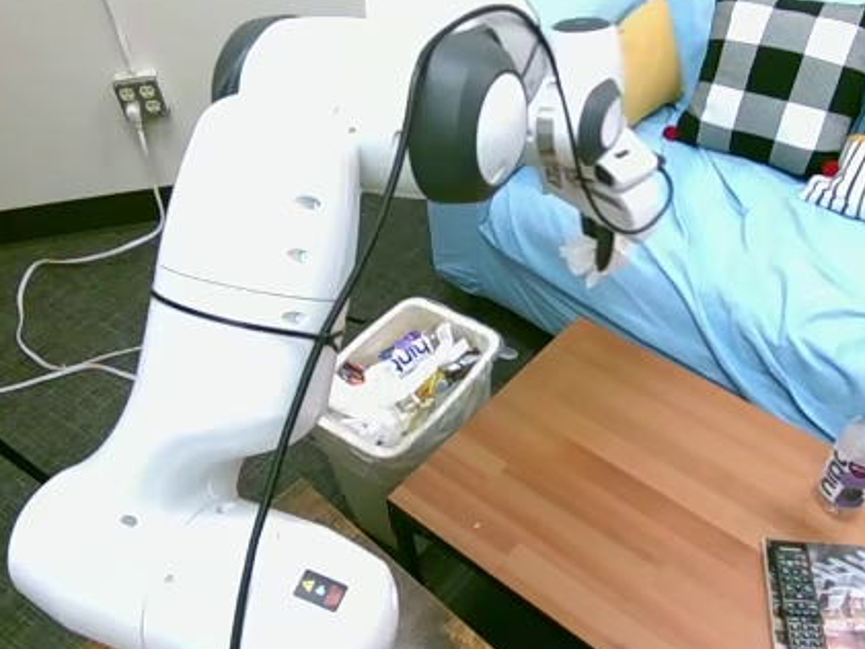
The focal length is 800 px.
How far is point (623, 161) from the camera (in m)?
0.958
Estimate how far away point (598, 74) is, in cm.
86.8
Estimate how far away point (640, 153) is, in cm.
96.7
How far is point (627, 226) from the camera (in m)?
1.003
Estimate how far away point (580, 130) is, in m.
0.847
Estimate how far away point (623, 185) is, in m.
0.949
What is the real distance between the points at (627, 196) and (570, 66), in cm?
17.1
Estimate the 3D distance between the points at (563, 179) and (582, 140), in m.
0.222
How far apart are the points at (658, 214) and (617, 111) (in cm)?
16.5
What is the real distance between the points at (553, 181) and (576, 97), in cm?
25.4
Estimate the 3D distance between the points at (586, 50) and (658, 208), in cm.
21.4
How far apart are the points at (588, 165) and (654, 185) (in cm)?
12.8
